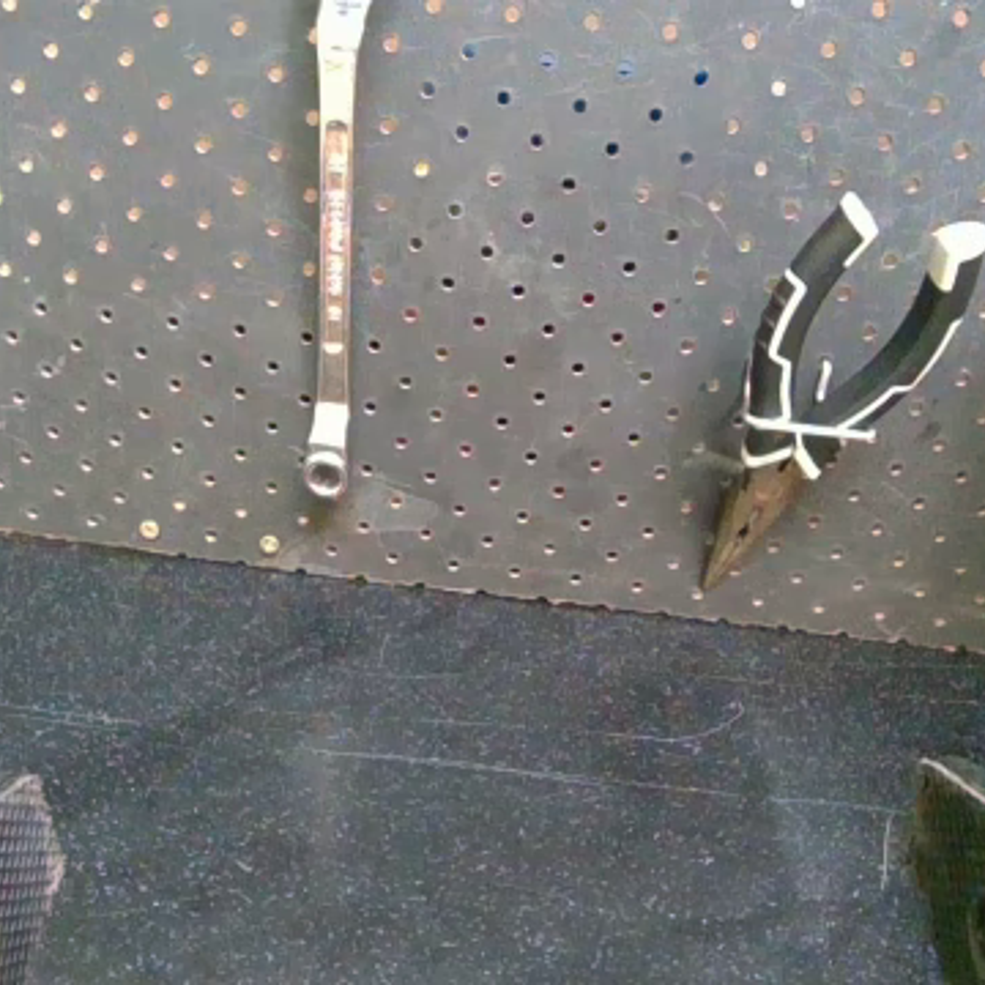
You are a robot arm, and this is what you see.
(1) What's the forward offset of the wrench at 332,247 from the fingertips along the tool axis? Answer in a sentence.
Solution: In the gripper's forward direction, the gap from the tips to the wrench at 332,247 measures 24.2 centimeters.
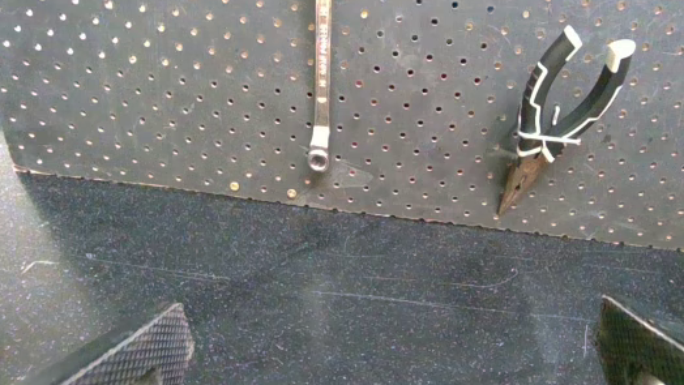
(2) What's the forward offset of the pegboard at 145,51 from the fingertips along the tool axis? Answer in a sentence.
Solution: In the gripper's forward direction, the gap from the tips to the pegboard at 145,51 measures 25.6 centimeters.
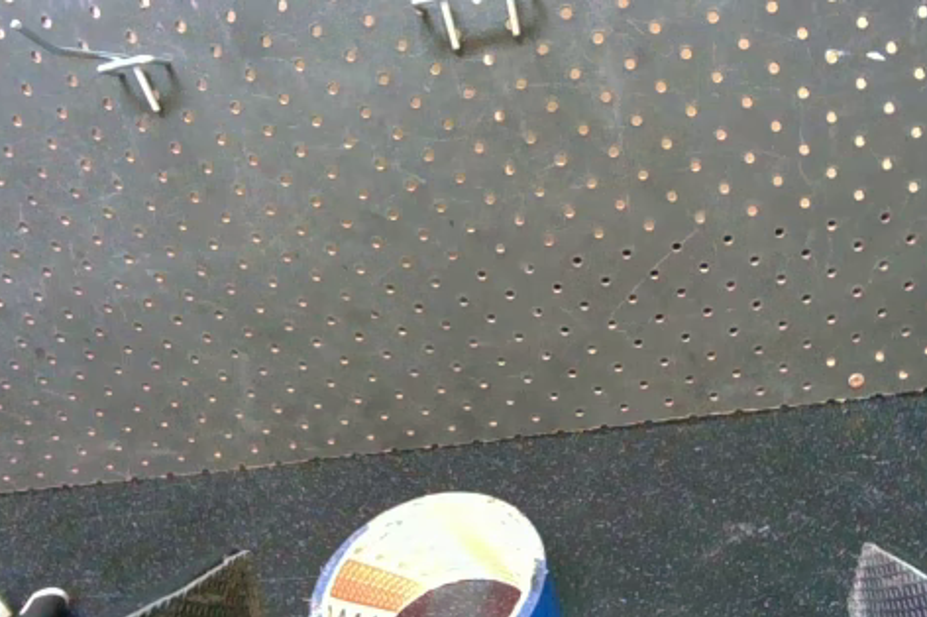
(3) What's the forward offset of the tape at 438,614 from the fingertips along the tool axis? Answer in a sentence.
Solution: In the gripper's forward direction, the gap from the tips to the tape at 438,614 measures 11.9 centimeters.
